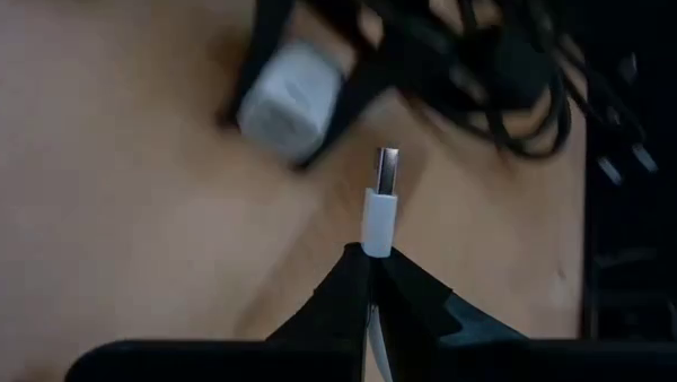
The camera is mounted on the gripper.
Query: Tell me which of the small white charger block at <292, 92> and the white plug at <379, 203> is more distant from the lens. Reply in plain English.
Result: From the camera's viewpoint, the farther of the small white charger block at <292, 92> and the white plug at <379, 203> is the small white charger block.
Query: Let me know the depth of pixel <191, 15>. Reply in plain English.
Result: The distance from the camera to pixel <191, 15> is 19.3 cm.
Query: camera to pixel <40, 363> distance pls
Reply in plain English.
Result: The picture puts pixel <40, 363> at a depth of 11.1 cm.
